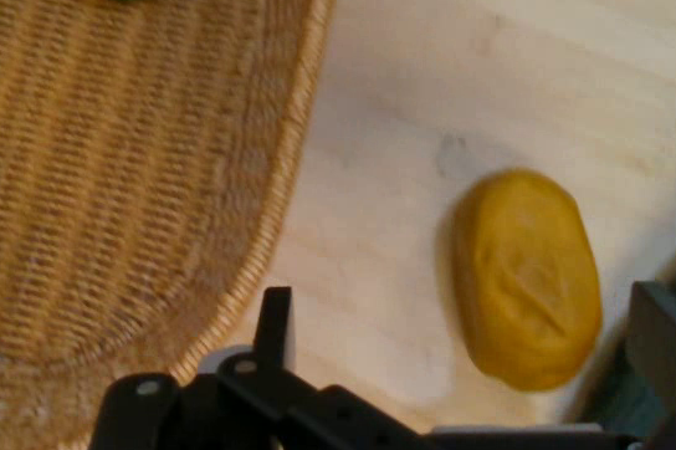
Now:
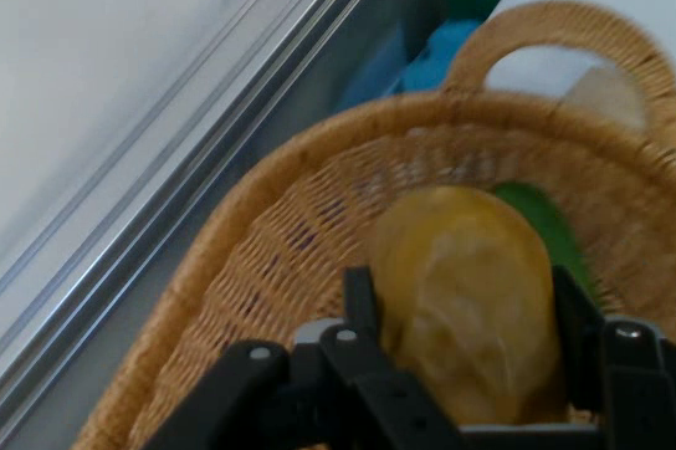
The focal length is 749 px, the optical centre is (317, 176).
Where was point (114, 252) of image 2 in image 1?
out of view
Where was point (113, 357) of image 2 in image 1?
out of view
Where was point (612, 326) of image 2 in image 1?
on the gripper
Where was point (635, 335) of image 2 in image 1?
on the gripper
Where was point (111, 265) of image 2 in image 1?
out of view
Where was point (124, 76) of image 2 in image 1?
out of view
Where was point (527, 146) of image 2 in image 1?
out of view
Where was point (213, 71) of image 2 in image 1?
out of view
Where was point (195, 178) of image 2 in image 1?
out of view
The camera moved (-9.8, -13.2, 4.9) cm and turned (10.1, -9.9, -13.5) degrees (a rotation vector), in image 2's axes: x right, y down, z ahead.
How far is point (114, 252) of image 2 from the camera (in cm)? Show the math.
In image 1: out of view, so can't triangulate
Depth by eye ≈ 47.3 cm
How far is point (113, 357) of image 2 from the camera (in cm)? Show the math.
In image 1: out of view, so can't triangulate
Depth by eye ≈ 50.4 cm
